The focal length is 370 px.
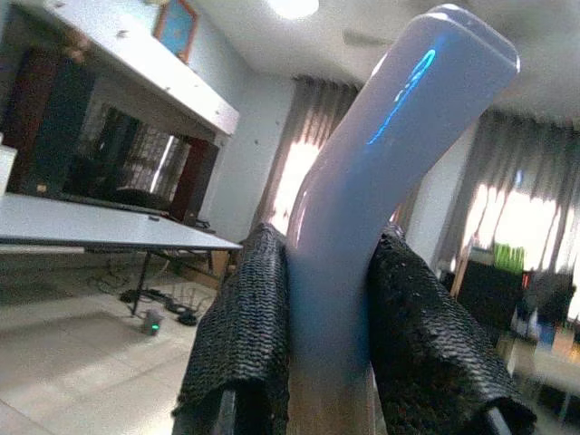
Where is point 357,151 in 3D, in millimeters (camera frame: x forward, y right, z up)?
(74, 14, 13)

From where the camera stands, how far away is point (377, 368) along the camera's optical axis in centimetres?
7.1

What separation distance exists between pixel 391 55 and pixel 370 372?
0.069 m

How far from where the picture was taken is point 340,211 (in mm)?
73

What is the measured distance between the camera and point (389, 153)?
0.073 m

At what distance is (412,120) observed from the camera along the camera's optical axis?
2.86 inches

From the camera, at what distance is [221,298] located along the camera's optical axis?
2.62 inches

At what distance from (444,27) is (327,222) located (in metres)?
0.045

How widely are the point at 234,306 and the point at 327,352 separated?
2.5 centimetres

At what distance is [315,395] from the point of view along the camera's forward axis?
8.0cm

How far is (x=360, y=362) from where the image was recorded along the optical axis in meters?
0.077

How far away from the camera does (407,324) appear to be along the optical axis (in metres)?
0.063

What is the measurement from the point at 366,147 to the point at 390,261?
0.076 feet

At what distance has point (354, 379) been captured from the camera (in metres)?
0.079

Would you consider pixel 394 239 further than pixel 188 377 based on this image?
Yes

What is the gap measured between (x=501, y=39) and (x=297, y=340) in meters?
0.075

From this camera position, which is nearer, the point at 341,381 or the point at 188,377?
the point at 188,377

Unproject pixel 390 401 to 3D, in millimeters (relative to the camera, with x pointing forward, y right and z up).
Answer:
(65, 18, -33)

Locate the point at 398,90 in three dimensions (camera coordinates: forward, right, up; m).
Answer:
(0.073, 0.022, 0.025)

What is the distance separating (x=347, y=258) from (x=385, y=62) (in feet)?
0.141
